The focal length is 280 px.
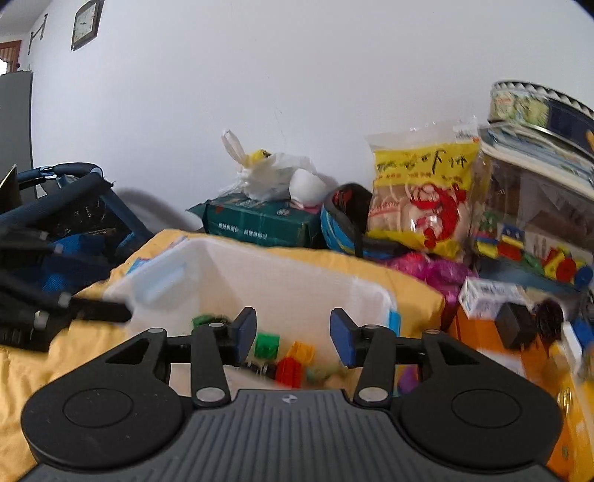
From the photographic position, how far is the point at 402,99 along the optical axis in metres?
0.54

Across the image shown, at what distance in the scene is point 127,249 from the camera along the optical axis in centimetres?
83.5

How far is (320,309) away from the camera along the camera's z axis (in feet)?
1.10

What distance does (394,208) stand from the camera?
0.53m

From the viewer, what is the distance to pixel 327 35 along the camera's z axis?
0.53 meters

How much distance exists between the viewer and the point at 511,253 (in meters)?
0.37

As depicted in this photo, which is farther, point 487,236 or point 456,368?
point 487,236

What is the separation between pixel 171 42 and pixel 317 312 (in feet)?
3.02

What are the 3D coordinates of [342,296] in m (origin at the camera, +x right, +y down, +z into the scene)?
(0.057, 0.054, 0.319)

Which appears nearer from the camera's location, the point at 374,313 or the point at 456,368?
the point at 456,368

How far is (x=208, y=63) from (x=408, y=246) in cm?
74.0

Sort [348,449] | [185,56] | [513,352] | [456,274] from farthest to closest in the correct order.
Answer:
1. [185,56]
2. [456,274]
3. [513,352]
4. [348,449]

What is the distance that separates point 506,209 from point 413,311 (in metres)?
0.26

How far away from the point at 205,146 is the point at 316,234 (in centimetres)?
47.9

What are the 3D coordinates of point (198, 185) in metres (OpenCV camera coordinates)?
(-0.325, -0.218, 0.878)

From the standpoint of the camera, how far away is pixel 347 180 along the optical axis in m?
0.70

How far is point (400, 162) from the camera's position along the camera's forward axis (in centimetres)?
56.2

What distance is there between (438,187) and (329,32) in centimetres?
46.1

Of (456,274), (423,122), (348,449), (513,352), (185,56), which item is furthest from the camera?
(185,56)

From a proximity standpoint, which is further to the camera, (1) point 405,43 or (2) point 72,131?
(2) point 72,131

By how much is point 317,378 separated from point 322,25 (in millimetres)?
744

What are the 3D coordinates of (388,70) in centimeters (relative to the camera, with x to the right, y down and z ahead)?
(21.7, -41.5, 51.6)

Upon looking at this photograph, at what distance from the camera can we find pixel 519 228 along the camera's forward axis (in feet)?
1.24
